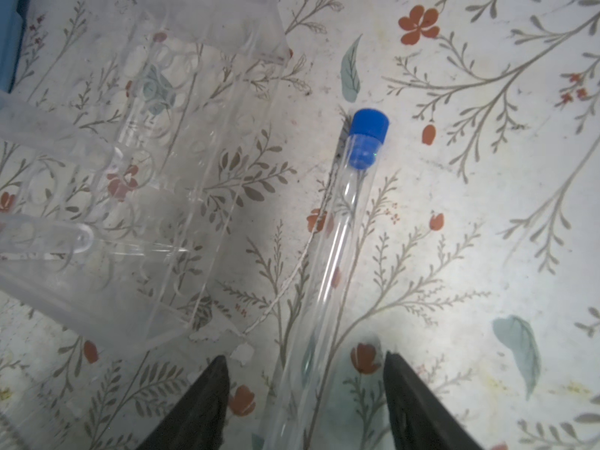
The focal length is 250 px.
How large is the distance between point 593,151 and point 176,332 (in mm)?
192

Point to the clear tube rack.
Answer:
(163,194)

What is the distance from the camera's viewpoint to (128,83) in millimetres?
141

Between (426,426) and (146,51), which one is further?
(146,51)

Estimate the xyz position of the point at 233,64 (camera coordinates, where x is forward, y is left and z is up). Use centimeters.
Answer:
(13.0, 3.4, 7.7)

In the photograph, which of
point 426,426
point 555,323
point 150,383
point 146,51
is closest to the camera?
point 426,426

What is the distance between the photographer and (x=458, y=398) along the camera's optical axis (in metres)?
0.097

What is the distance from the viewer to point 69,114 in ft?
0.478

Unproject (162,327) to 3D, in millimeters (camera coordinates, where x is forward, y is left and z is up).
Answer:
(121, 65, -45)

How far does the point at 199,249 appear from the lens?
0.122 meters

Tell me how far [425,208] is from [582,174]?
62mm

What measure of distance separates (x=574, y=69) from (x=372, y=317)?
0.129 meters

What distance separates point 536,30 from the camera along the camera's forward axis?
10.8 centimetres

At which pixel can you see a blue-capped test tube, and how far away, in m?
[339, 241], 0.112 m

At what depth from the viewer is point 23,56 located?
15.7 centimetres

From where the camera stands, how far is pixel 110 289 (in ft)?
0.419

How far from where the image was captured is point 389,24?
119 mm

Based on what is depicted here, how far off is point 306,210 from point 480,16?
11.4 centimetres

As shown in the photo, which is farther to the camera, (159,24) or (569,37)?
(159,24)
